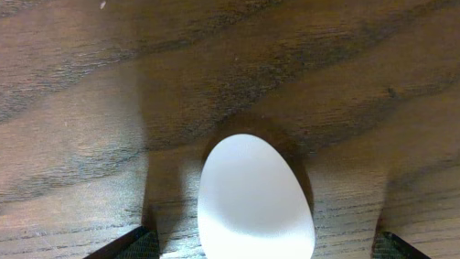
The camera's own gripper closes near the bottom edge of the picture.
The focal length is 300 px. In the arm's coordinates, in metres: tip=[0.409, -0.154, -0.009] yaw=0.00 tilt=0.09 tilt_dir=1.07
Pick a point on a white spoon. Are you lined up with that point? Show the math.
White spoon: at (254, 220)
Going straight down, the gripper lands at: (262, 253)
Offset right in the picture ≈ -0.002 m
Offset up in the picture ≈ 0.016 m
Picture right, in the arm's axes = (cos(yaw), sin(yaw)) = (cos(0.00), sin(0.00)) = (1.000, 0.000)
Picture up, in the arm's axes = (-sin(yaw), cos(yaw)) = (0.000, 1.000)
Move = offset right · picture right + offset up · picture up = -0.002 · (1.000, 0.000) + 0.016 · (0.000, 1.000) = (-0.002, 0.016) m
Target = tip + move = (0.409, -0.154) + (-0.002, 0.016) = (0.407, -0.138) m
Length of the move = √((-0.002)² + 0.016²) = 0.016 m
Lined up (within 0.02 m)? 0.016 < 0.02, so yes
